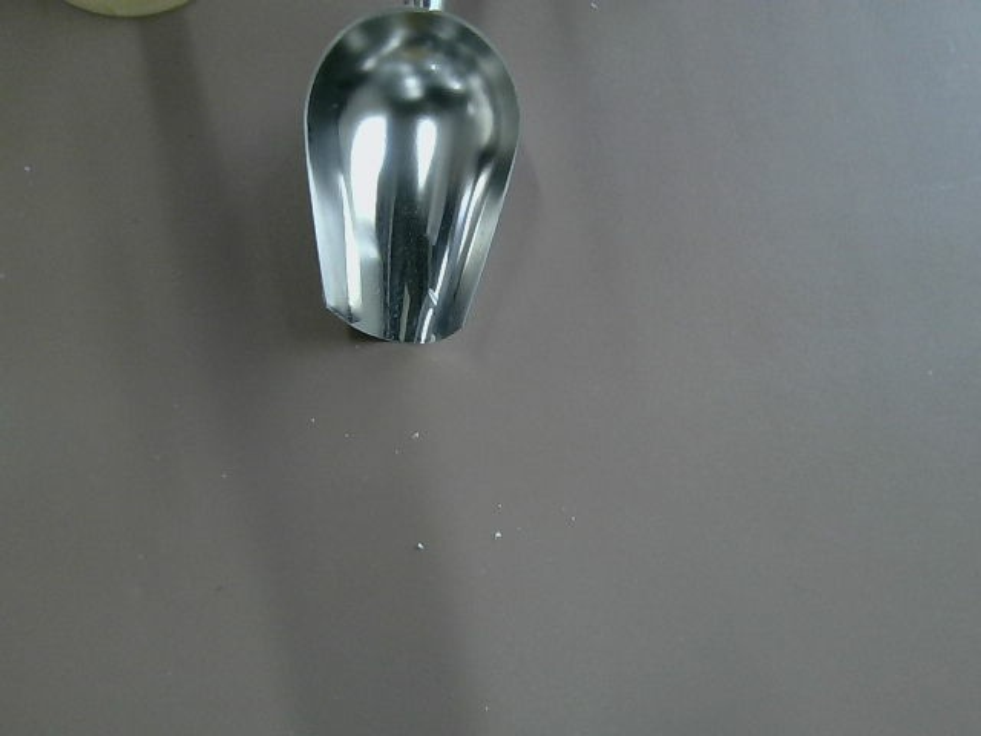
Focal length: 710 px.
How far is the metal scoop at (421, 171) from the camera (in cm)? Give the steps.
True span: about 9.3 cm
Endpoints: (307, 171), (512, 171)
Span in pixels = 512 - 307 = 205 px
Depth = focal length * true span / span in pixels = 710 * 9.3 / 205 = 32.2 cm
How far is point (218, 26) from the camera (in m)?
0.359
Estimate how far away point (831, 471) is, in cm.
34.0
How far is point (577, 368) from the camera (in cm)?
34.8
